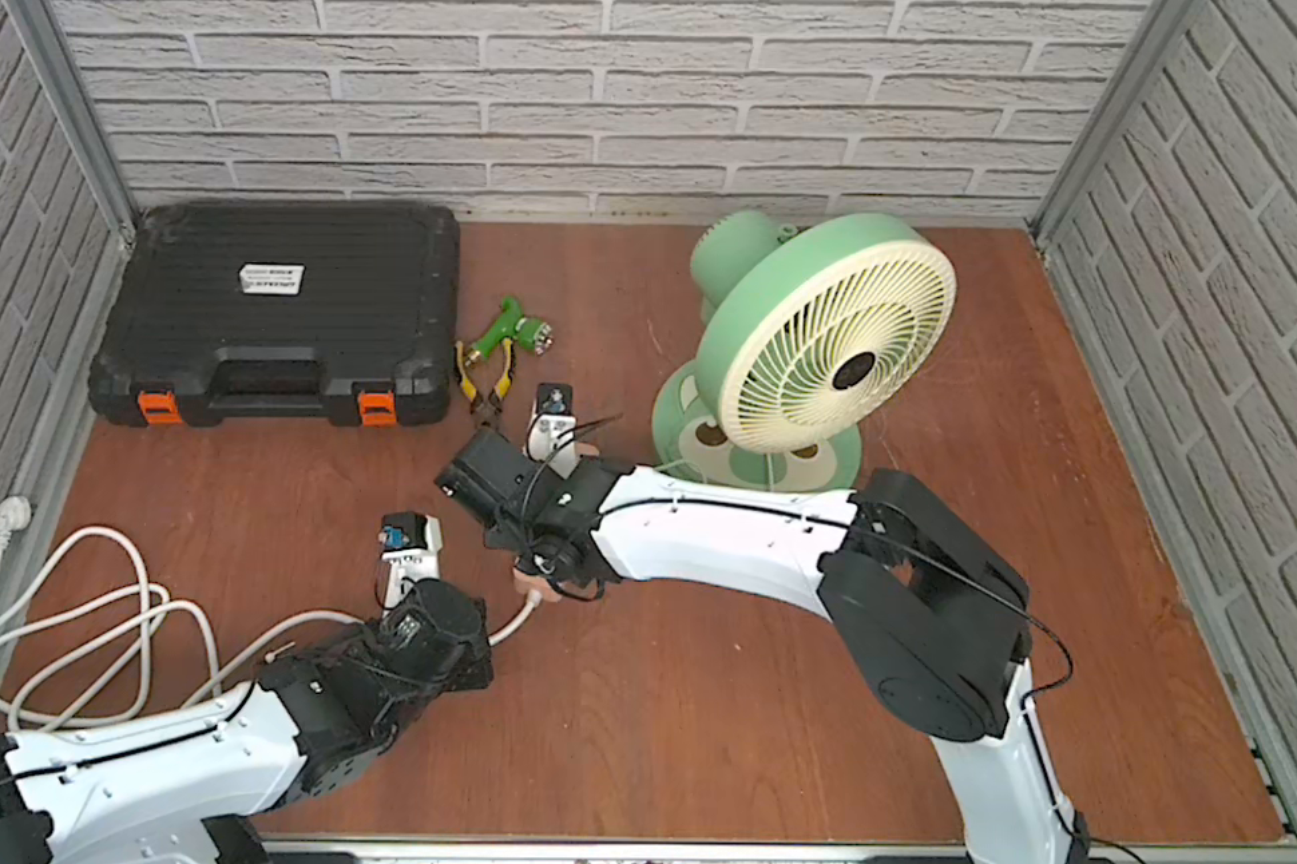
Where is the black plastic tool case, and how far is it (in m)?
(234, 310), 1.062 m
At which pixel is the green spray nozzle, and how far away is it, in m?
(511, 321), 1.094 m
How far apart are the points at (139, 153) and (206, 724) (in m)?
0.820
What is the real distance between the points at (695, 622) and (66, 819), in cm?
58.6
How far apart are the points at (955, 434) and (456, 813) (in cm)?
63.6
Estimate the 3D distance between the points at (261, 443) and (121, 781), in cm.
54.4
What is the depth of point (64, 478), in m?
1.015
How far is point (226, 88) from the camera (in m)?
1.119
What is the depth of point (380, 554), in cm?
76.1
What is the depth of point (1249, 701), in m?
0.914
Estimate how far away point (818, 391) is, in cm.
80.5
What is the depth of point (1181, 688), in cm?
87.3
